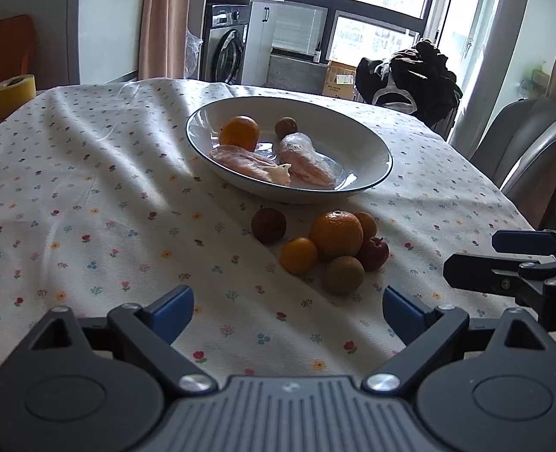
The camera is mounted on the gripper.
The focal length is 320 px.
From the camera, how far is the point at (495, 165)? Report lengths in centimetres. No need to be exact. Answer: approx. 105 cm
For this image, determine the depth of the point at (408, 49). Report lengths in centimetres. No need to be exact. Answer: approx. 114 cm
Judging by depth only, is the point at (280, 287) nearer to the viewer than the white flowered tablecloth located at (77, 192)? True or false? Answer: true
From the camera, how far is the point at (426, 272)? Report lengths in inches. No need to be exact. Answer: approx. 9 in
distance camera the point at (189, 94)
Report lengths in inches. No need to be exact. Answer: approx. 17 in
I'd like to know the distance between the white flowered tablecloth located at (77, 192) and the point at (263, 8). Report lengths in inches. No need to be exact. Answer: approx. 93 in
